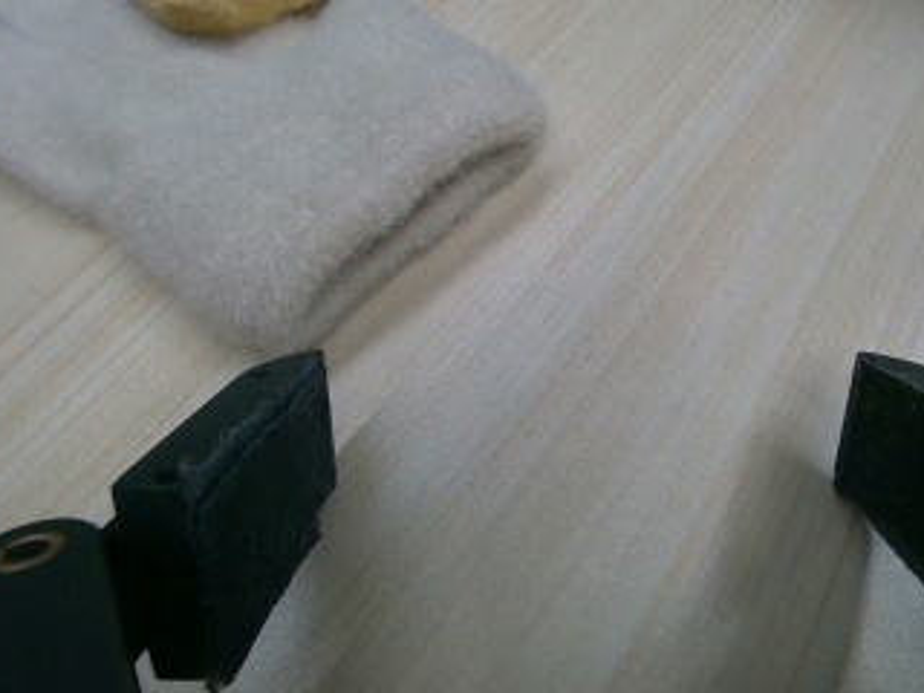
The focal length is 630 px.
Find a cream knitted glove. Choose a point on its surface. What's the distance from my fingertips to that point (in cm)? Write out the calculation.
Where the fingertips would meet: at (584, 388), depth ~ 11.4 cm
Cream knitted glove: at (278, 154), depth ~ 11.4 cm
Forward = object depth - fingertip depth = 11.4 - 11.4 = 0.0 cm
Right of the fingertips ~ -5.6 cm
Down from the fingertips ~ -4.3 cm
Straight-line distance = sqrt(forward**2 + right**2 + down**2) = sqrt(0.0**2 + (-5.6)**2 + (-4.3)**2) = 7.1 cm
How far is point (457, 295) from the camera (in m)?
0.119
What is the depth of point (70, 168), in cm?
12.9
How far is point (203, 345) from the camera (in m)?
0.114
